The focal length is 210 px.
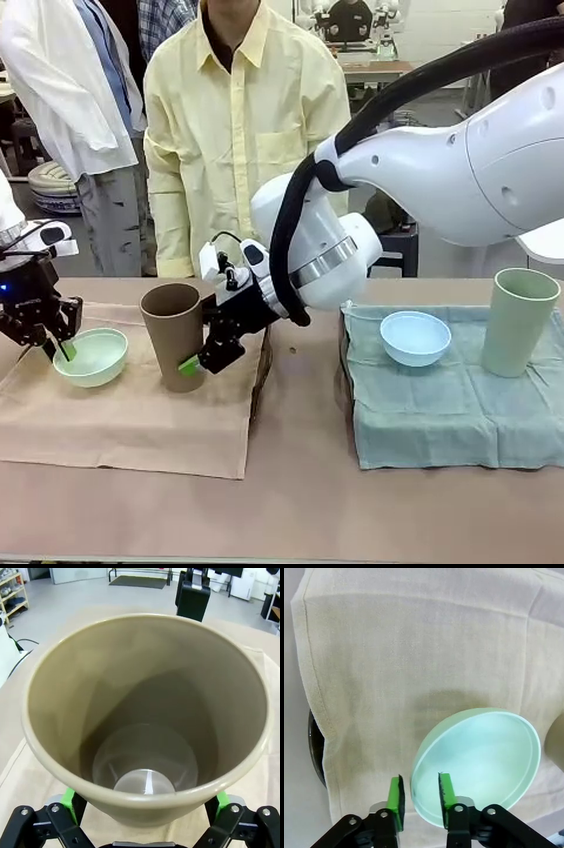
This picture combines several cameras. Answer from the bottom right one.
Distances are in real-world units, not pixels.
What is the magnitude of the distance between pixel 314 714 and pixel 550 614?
27.0cm

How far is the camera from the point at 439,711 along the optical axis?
19.9 centimetres

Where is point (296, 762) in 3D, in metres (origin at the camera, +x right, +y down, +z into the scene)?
(-0.123, 0.052, 0.175)

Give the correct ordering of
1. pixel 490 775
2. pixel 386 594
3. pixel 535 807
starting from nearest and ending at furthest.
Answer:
1. pixel 386 594
2. pixel 490 775
3. pixel 535 807

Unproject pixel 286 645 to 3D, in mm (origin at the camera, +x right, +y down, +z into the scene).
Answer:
(-110, -52, 141)

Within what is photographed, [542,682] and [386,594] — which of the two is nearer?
[386,594]

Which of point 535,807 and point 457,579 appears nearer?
point 457,579

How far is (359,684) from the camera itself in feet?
0.56

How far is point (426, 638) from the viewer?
17.2 centimetres

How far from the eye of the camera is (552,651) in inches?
8.66

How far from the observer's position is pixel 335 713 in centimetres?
17.1

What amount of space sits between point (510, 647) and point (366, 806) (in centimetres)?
22.8

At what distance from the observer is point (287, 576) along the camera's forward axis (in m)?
0.12

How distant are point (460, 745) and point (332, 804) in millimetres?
146

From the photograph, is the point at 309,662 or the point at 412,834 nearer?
the point at 309,662

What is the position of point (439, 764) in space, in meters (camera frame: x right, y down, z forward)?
(0.015, 0.053, 0.193)

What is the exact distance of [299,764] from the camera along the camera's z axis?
0.18 meters

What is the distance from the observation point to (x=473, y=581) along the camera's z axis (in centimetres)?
16.5

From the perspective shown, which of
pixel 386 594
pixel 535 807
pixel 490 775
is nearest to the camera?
pixel 386 594

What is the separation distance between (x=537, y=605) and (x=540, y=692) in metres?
0.10

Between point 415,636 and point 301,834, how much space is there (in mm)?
269

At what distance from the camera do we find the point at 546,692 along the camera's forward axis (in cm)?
23.3

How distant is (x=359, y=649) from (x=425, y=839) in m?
0.25
